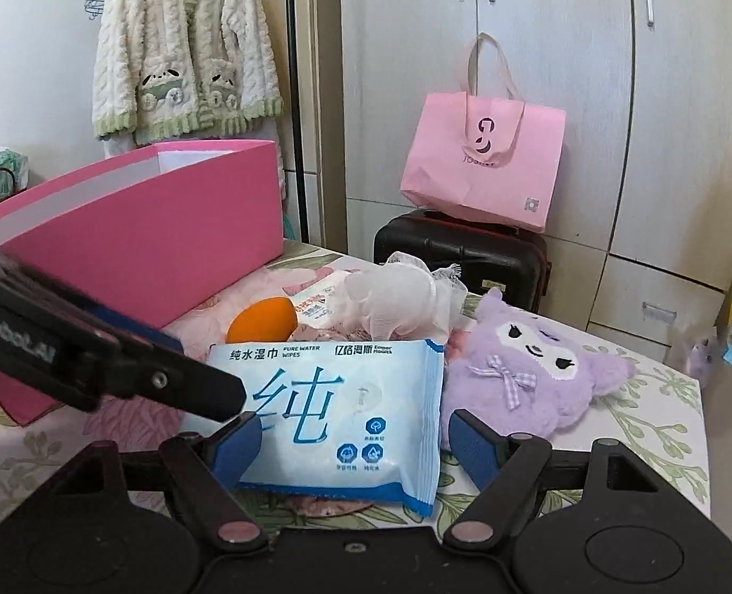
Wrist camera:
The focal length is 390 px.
A string stretched from the spot at pixel x=250, y=498 to the spot at pixel x=213, y=60 would measure 44.9in.
For the spot at pixel x=250, y=498 versus the spot at pixel x=213, y=60, the deeper object is the spot at pixel x=213, y=60.
In this image, the spot at pixel x=212, y=173 is behind the spot at pixel x=161, y=365 by roughly 6.2in.
The spot at pixel x=65, y=443 sits 6.6in from the camera.
From the viewpoint of this photo, the spot at pixel x=375, y=1 is 30.5in away.
